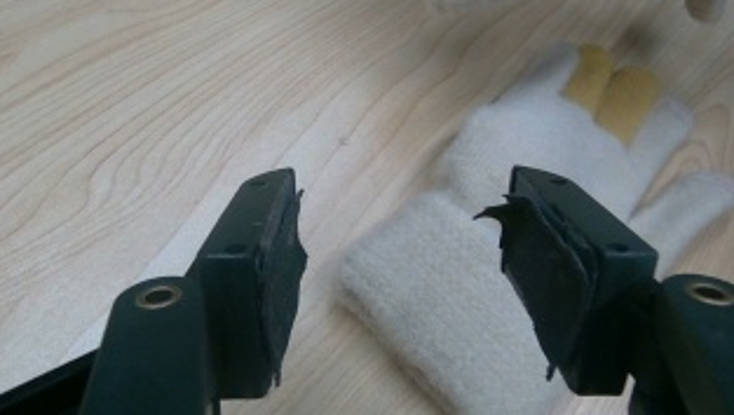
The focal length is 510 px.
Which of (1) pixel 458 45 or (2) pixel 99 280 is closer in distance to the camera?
(2) pixel 99 280

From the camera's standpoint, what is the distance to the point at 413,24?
257 millimetres

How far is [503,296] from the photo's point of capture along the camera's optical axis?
163 mm

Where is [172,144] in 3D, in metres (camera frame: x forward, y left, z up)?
(0.192, 0.073, 0.024)

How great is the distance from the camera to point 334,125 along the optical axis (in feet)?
0.693

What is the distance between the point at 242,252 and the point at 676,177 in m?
0.220

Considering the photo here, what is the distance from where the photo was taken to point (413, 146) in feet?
0.695

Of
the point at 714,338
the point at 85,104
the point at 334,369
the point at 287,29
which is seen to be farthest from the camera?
the point at 287,29

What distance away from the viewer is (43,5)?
0.223m

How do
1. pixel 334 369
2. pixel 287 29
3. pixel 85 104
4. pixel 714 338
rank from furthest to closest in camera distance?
pixel 287 29 > pixel 85 104 > pixel 334 369 > pixel 714 338

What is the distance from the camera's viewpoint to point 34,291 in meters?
0.153

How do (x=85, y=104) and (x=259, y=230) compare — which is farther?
(x=85, y=104)

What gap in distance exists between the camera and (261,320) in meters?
0.075

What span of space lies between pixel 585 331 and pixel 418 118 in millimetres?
155

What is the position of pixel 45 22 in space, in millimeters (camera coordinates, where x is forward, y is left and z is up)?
(217, 137, 79)

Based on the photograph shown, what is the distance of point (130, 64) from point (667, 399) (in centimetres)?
21.7

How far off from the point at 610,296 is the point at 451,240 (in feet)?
0.305

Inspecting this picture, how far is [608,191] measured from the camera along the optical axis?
20.8cm

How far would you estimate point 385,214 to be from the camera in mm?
190

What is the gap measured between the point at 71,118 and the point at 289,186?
0.452 feet

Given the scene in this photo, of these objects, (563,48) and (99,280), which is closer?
(99,280)

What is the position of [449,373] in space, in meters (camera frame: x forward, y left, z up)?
(0.149, -0.024, -0.049)

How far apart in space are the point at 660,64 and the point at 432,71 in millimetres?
132
